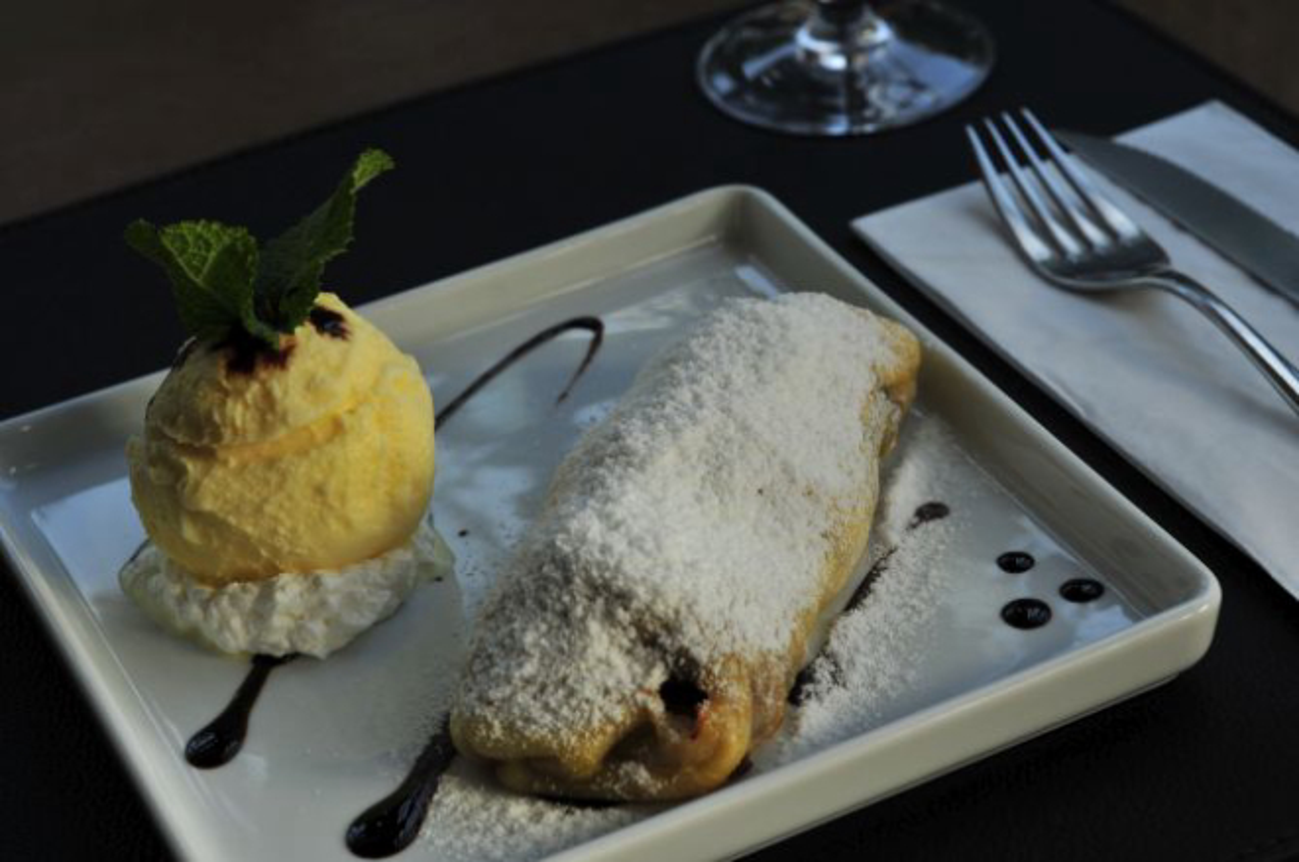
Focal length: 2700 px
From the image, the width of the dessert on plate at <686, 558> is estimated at 0.055 m.
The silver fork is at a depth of 0.617 m.
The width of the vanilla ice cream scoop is 0.059 m.
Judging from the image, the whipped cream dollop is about 0.061 m long.
